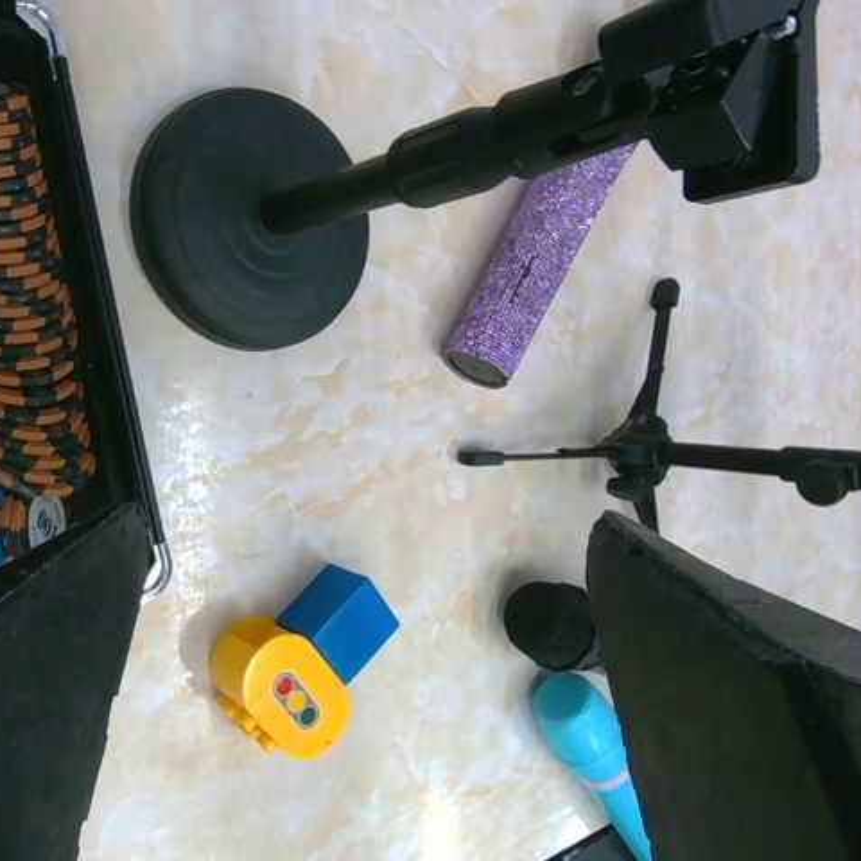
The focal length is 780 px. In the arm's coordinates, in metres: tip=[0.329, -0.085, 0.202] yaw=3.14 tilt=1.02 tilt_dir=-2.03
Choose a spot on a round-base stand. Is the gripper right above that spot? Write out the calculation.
Round-base stand: pixel (255, 216)
Where the gripper would land: (100, 482)
Gap right in the picture ≈ 0.064 m
Gap up in the picture ≈ 0.107 m
Picture right, in the arm's axes = (cos(yaw), sin(yaw)) = (cos(3.14), sin(3.14)) = (-1.000, 0.002)
Picture up, in the arm's axes = (-sin(yaw), cos(yaw)) = (-0.002, -1.000)
Move = gap right × picture right + gap up × picture up = 0.064 × (-1.000, 0.002) + 0.107 × (-0.002, -1.000) = (-0.064, -0.107) m
New position = tip + move = (0.329, -0.085) + (-0.064, -0.107) = (0.265, -0.192) m
Distance to move = √((-0.064)² + (-0.107)²) = 0.125 m
Lined up (within 0.02 m)? 0.125 ≥ 0.02, so no
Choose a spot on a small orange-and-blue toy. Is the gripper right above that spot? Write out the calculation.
Small orange-and-blue toy: pixel (304, 662)
Where the gripper would land: (100, 482)
Gap right in the picture ≈ 0.086 m
Gap up in the picture ≈ -0.081 m
Picture right, in the arm's axes = (cos(yaw), sin(yaw)) = (cos(3.14), sin(3.14)) = (-1.000, 0.002)
Picture up, in the arm's axes = (-sin(yaw), cos(yaw)) = (-0.002, -1.000)
Move = gap right × picture right + gap up × picture up = 0.086 × (-1.000, 0.002) + (-0.081) × (-0.002, -1.000) = (-0.086, 0.081) m
New position = tip + move = (0.329, -0.085) + (-0.086, 0.081) = (0.243, -0.004) m
Distance to move = √((-0.086)² + 0.081²) = 0.118 m
Lined up (within 0.02 m)? 0.118 ≥ 0.02, so no
